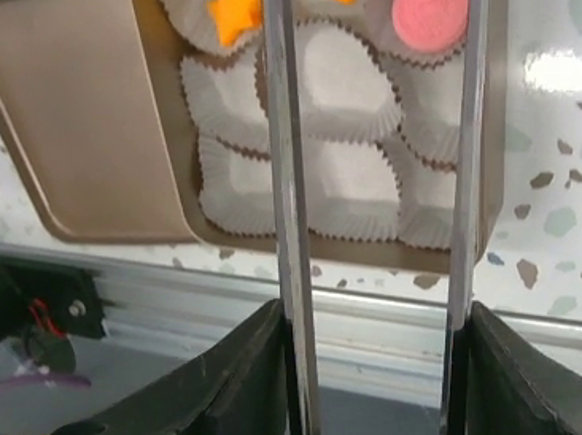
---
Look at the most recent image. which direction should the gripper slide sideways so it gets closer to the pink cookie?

Right.

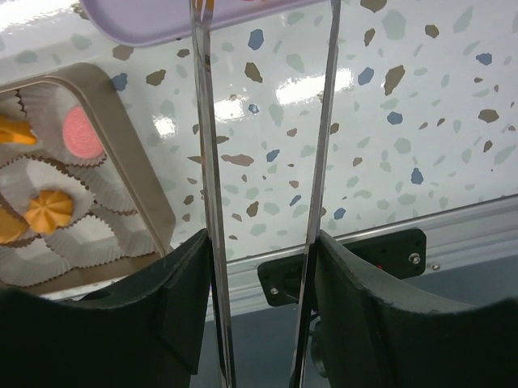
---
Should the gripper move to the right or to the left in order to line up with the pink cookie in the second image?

Left.

